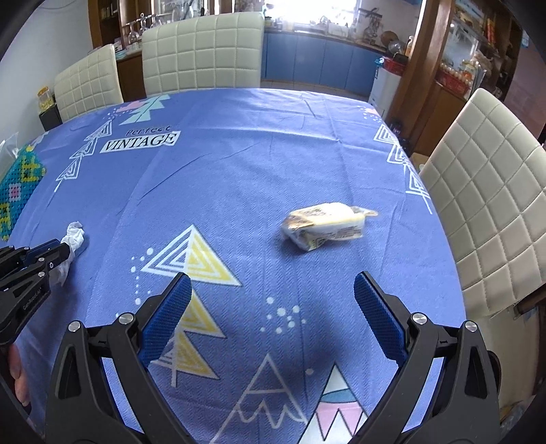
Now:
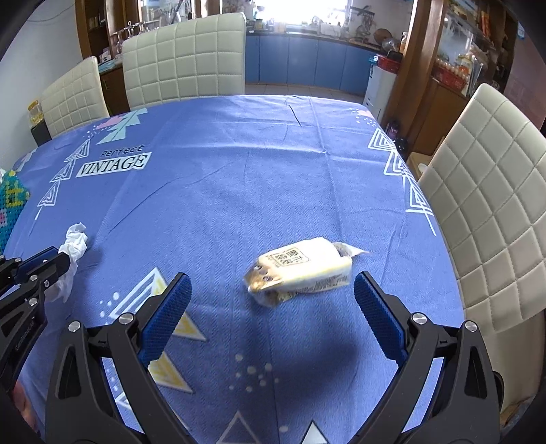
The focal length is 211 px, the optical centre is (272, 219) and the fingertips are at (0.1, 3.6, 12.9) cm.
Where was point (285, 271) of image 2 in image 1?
[313, 219]
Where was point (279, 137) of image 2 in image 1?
[297, 126]
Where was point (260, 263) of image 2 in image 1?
[292, 215]
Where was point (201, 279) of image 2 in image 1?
[236, 233]
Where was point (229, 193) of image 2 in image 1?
[258, 167]
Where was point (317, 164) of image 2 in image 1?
[331, 149]
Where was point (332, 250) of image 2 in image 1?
[348, 210]
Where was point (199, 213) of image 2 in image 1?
[232, 181]
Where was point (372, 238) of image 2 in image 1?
[378, 209]
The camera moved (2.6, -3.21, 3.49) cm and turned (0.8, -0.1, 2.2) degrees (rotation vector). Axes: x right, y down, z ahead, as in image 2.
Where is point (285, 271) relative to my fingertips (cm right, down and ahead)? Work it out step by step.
In image 1: (313, 219)
Lens distortion: small
Without the rotation = (313, 219) rotated by (-0.8, 0.1, -2.2) degrees = (313, 220)
Shift in y = 220 − 271 = -51 px
Pixels from centre = 220 − 219 = 1 px
Depth = (focal length × move down − pixels from centre × move ahead) / shift = (211 × (-3.21) − 1 × 3.49) / (-51) = (-677.31 − 3.49) / (-51) = -680.8 / (-51) = 13.3 cm
Right of the camera = (x − centre x) × depth / focal length = (285 − 272) × 13.3 / 211 = 0.8 cm
Down from the camera = (y − centre y) × depth / focal length = (271 − 219) × 13.3 / 211 = 3.3 cm
From the fingertips = (right, down, depth) − fingertips = (0.8, 3.3, 13.3) − (0.1, 3.6, 12.9) = (0.7, -0.3, 0.4) cm
Is that point where the fingertips would close? yes
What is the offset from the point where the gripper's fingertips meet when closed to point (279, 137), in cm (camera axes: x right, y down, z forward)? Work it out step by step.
In image 1: (297, 126)
Lens distortion: too large to triangulate
Estimated depth ≈ 28.4 cm
Right of the camera ≈ 1.0 cm
Down from the camera ≈ -11.6 cm
From the fingertips = (right, down, depth) − fingertips = (1.0, -11.6, 28.4) − (0.1, 3.6, 12.9) = (0.9, -15.2, 15.5) cm
Is that point where the fingertips would close? no
